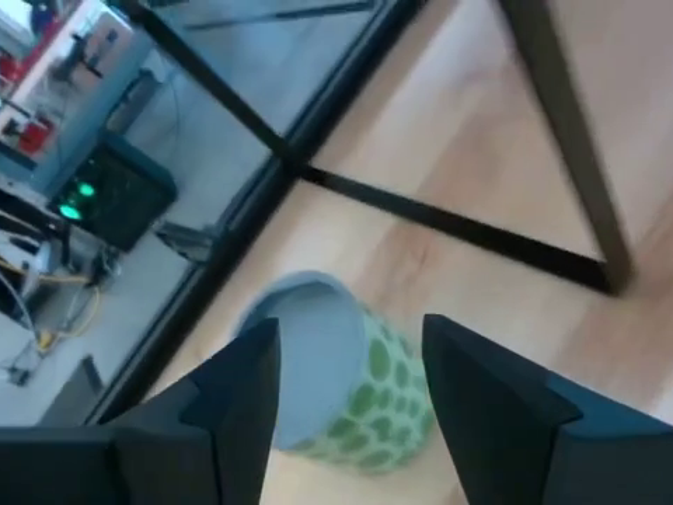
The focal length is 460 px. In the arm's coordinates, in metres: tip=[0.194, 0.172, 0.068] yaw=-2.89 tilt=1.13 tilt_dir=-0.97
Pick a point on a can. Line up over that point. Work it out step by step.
Can: pixel (344, 378)
Where the gripper would land: (477, 431)
Error right in the image: about -0.021 m
Error up in the image: about 0.006 m
Image right, in the arm's axes = (cos(yaw), sin(yaw)) = (cos(-2.89), sin(-2.89)) = (-0.969, -0.249)
Image up, in the arm's axes = (-sin(yaw), cos(yaw)) = (0.249, -0.969)
Move = error right * image right + error up * image up = -0.021 * (-0.969, -0.249) + 0.006 * (0.249, -0.969) = (0.022, -0.001) m
Goal = tip + move = (0.194, 0.172) + (0.022, -0.001) = (0.216, 0.171) m
Distance to move = sqrt(0.022^2 + (-0.001)^2) = 0.022 m
Lined up already (within 0.02 m)? 0.022 >= 0.02, so no
